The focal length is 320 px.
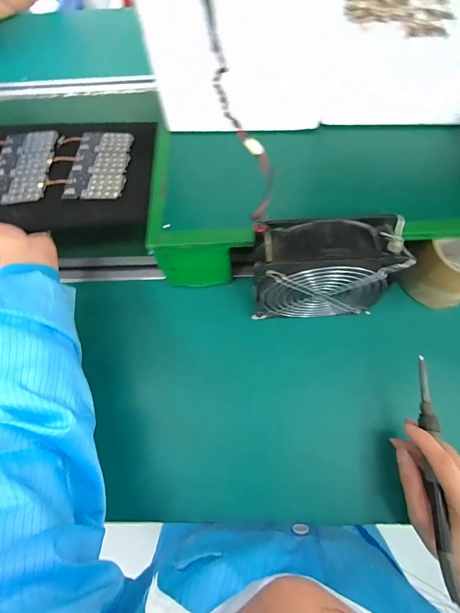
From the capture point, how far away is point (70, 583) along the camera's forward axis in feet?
0.746

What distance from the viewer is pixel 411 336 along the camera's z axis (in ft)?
1.524

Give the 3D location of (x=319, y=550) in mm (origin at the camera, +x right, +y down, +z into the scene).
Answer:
(96, 259, 345)

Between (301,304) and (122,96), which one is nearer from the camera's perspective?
(301,304)

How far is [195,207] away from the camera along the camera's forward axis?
392 millimetres

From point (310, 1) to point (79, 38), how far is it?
909 mm

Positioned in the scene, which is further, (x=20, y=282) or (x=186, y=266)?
(x=186, y=266)

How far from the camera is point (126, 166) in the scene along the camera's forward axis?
48.7 cm

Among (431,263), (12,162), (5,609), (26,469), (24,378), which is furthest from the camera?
(12,162)

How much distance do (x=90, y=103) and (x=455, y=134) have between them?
674mm

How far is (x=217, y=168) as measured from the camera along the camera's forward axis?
418mm

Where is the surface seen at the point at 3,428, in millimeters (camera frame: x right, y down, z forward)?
(-189, 101, 271)

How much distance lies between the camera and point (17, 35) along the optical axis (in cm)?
82.1

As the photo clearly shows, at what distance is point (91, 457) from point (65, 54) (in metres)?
1.111

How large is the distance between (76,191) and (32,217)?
73mm

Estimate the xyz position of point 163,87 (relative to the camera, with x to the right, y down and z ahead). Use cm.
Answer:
(-8.3, -27.4, 39.5)

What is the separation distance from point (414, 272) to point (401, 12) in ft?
1.131

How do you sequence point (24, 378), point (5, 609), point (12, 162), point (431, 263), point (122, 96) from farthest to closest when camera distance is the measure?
1. point (122, 96)
2. point (12, 162)
3. point (431, 263)
4. point (24, 378)
5. point (5, 609)

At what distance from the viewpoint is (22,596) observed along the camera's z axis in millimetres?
203

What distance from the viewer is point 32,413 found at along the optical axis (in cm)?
28.6

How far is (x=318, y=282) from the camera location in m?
0.345

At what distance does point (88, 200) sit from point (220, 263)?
214mm

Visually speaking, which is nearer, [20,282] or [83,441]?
[83,441]
